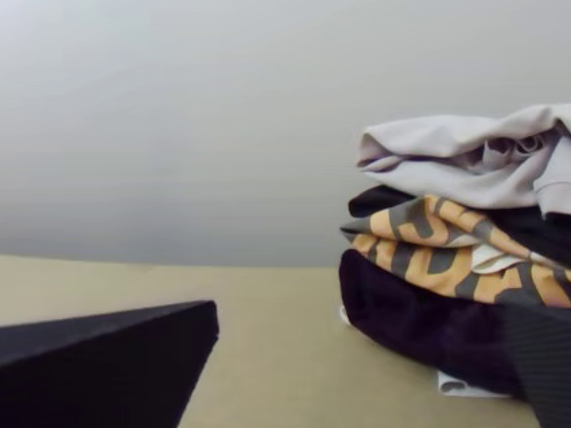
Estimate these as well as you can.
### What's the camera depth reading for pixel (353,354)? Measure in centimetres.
37.2

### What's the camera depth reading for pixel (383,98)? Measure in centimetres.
62.9

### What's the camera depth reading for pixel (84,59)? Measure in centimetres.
73.2

